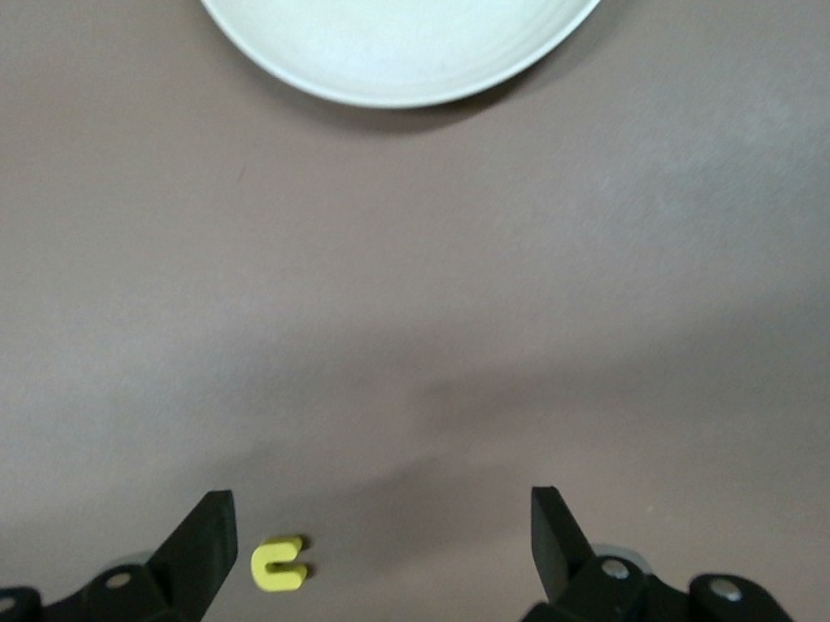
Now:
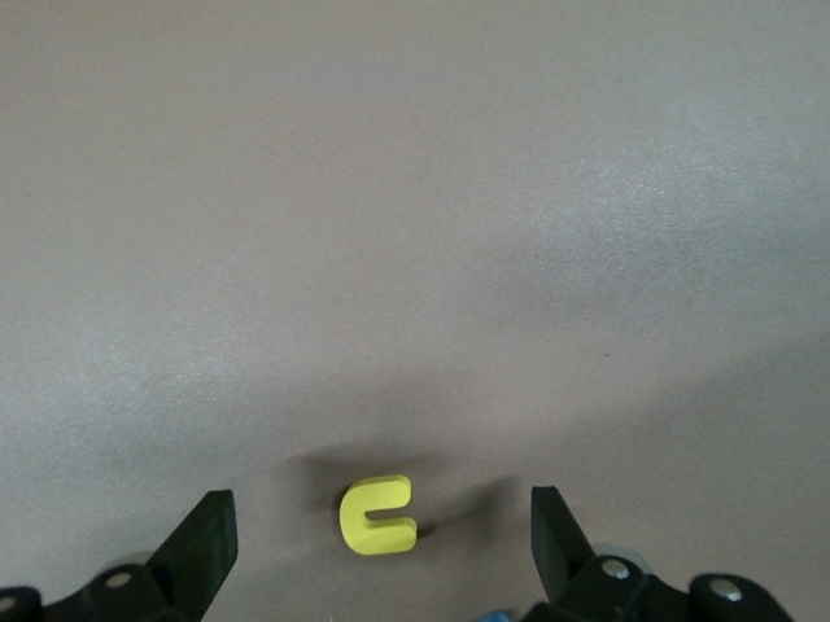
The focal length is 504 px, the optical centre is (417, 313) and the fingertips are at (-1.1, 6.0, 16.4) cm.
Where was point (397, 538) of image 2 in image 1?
[289, 580]
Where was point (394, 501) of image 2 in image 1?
[286, 556]
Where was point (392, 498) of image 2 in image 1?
[284, 554]
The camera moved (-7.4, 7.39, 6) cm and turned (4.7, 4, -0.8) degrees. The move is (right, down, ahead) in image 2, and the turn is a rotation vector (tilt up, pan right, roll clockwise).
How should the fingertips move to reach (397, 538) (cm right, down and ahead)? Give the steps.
In image 1: (289, 580)
Lens distortion: small
Without the rotation = (289, 580) rotated by (-4.7, -4, 0.8) degrees = (239, 640)
Disparity in x = 239 − 397 = -158 px
Pixels from centre = 239 − 417 = -178 px
Depth = (focal length × move right − pixels from centre × move ahead) ÷ disparity = (504 × (-7.4) − (-178) × 6) ÷ (-158) = (-3729.6 − (-1068)) ÷ (-158) = -2661.6 ÷ (-158) = 16.8 cm
Right of the camera = (x − centre x) × depth ÷ focal length = (397 − 417) × 16.8 ÷ 504 = -0.7 cm
Down from the camera = (y − centre y) × depth ÷ focal length = (538 − 313) × 16.8 ÷ 504 = 7.5 cm
Offset = (right, down, depth) − fingertips = (-0.7, 7.5, 16.8) − (-1.1, 6.0, 16.4) = (0.4, 1.5, 0.4) cm
Between the fingers? maybe
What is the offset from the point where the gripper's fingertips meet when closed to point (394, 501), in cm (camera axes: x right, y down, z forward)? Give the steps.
In image 1: (286, 556)
Lens distortion: small
Without the rotation = (286, 556) rotated by (-4.7, -4, 0.8) degrees = (237, 613)
Disparity in x = 237 − 394 = -157 px
Pixels from centre = 237 − 417 = -180 px
Depth = (focal length × move right − pixels from centre × move ahead) ÷ disparity = (504 × (-7.4) − (-180) × 6) ÷ (-157) = (-3729.6 − (-1080)) ÷ (-157) = -2649.6 ÷ (-157) = 16.9 cm
Right of the camera = (x − centre x) × depth ÷ focal length = (394 − 417) × 16.9 ÷ 504 = -0.8 cm
Down from the camera = (y − centre y) × depth ÷ focal length = (501 − 313) × 16.9 ÷ 504 = 6.3 cm
Offset = (right, down, depth) − fingertips = (-0.8, 6.3, 16.9) − (-1.1, 6.0, 16.4) = (0.3, 0.3, 0.5) cm
Between the fingers? yes
